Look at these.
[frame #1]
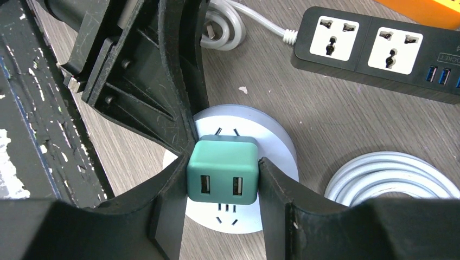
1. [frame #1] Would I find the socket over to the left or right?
right
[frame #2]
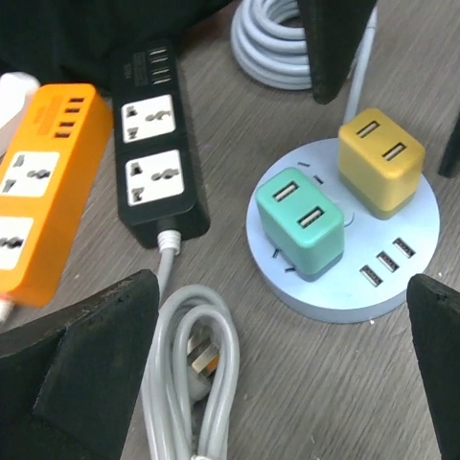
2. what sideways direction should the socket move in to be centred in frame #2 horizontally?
right
